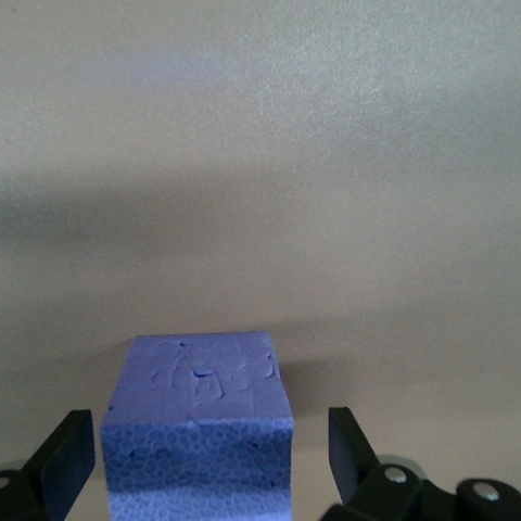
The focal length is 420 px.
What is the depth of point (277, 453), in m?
0.125
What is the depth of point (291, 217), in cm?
17.1
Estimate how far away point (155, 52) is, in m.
0.153
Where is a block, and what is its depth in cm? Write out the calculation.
Position in the image: (197, 428)
Edge pixels: (102, 426), (292, 426)
Size in pixels = 292 - 102 = 190 px
Real size ~ 5.5 cm
Distance from the camera = focal length * real size / size in pixels = 420 * 5.5 / 190 = 12.2 cm
